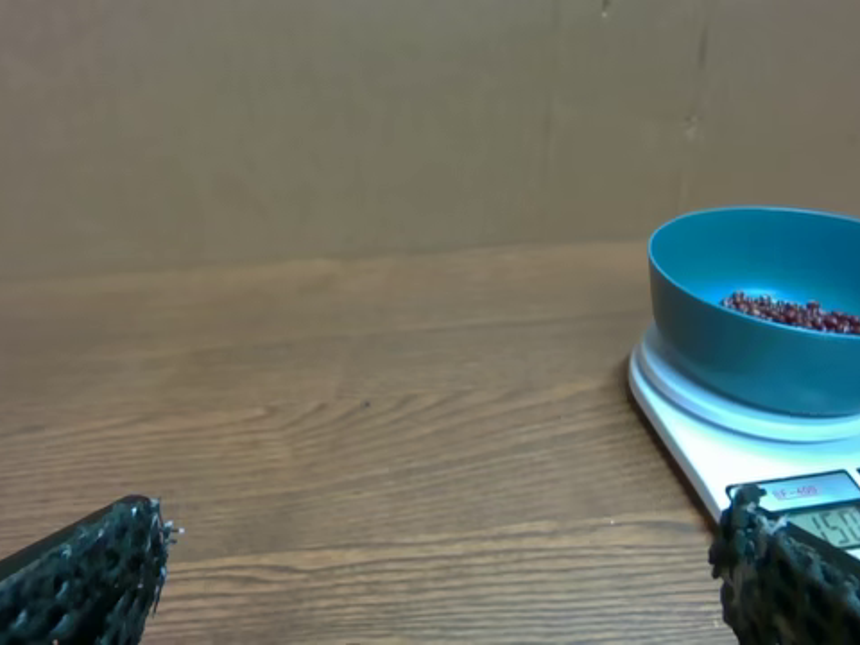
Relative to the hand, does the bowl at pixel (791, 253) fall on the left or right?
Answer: To line up with the bowl, the gripper must shift right.
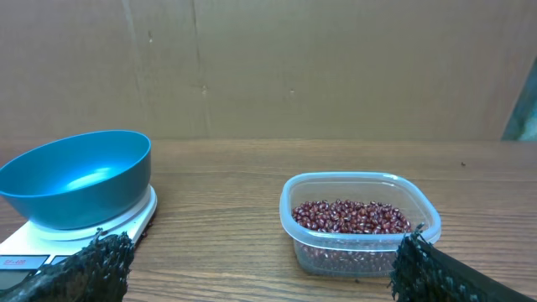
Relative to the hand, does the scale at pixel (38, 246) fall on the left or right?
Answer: To line up with the scale, the gripper must shift left.
